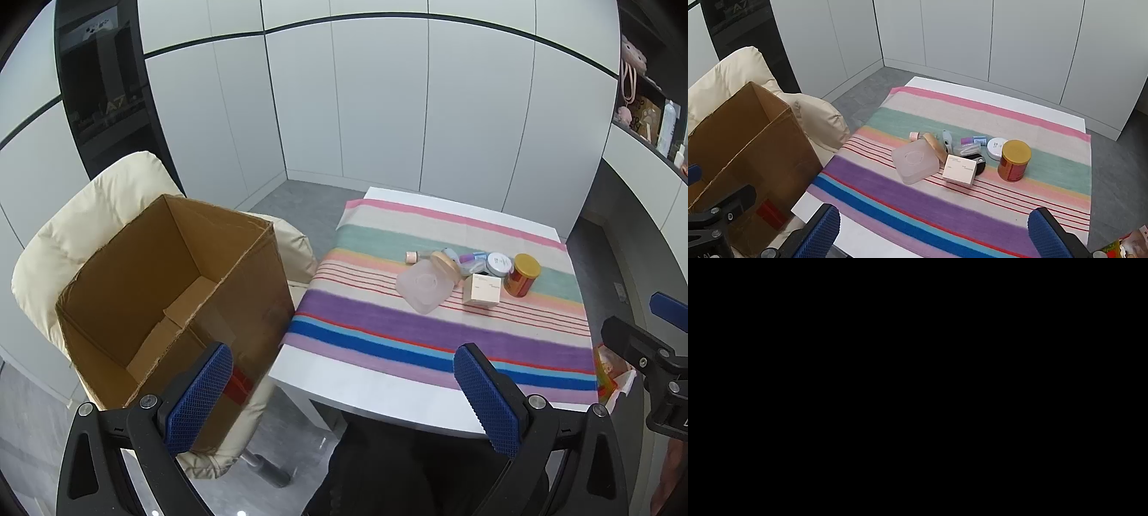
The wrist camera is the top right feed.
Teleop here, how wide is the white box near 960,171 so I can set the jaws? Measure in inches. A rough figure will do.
2in.

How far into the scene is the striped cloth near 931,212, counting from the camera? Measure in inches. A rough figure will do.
15in.

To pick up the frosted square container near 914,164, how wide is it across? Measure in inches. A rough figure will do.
3in.

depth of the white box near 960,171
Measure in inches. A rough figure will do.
15in.

